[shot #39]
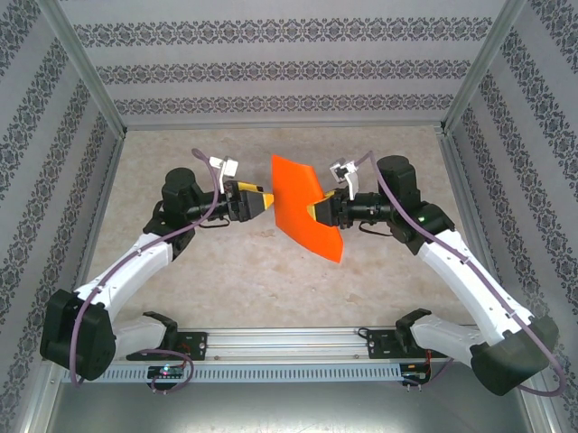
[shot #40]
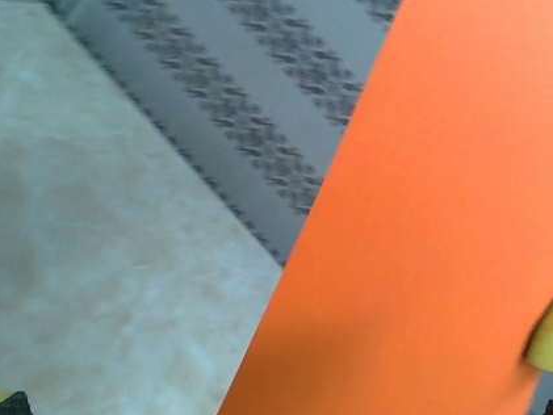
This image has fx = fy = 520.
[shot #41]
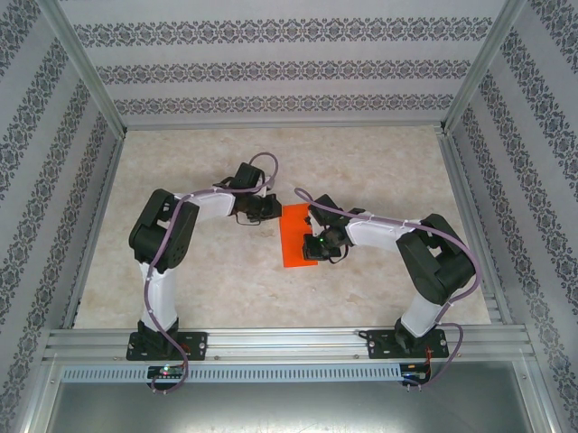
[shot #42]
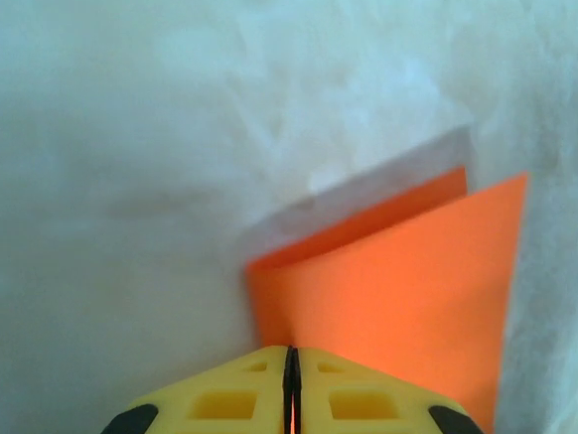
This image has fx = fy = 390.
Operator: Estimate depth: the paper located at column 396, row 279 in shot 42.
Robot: Approximately 0.124m.
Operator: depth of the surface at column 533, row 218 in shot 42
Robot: 0.180m.
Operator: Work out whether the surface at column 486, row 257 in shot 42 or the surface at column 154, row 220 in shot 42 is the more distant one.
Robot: I'd go with the surface at column 486, row 257 in shot 42.
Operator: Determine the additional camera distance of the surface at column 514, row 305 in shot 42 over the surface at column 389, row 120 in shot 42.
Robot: Around 0.062m deeper.
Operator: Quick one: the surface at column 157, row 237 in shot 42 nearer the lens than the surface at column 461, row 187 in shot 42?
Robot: Yes.
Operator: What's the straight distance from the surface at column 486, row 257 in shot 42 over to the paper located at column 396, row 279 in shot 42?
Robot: Looks like 0.056m.
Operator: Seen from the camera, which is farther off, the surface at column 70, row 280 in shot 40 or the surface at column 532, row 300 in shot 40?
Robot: The surface at column 70, row 280 in shot 40 sits farther back.
